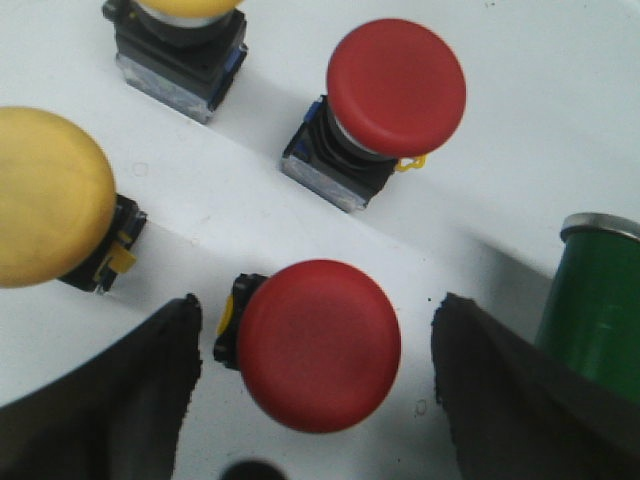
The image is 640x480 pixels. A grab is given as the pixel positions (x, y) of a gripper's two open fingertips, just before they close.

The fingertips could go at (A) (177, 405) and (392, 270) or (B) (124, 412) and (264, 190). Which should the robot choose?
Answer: A

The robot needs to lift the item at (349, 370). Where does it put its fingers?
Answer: [[265, 453], [324, 234]]

